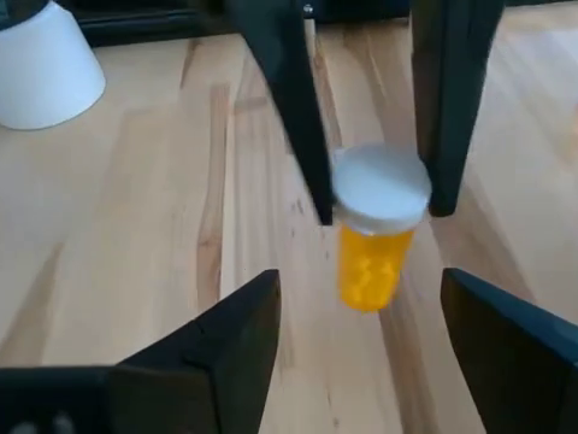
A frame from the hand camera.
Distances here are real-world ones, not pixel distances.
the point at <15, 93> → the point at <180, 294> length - 21.2 cm
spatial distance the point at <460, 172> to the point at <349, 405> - 13.1 cm
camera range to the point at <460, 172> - 10.3 cm
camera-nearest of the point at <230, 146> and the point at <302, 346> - The point at <302, 346>
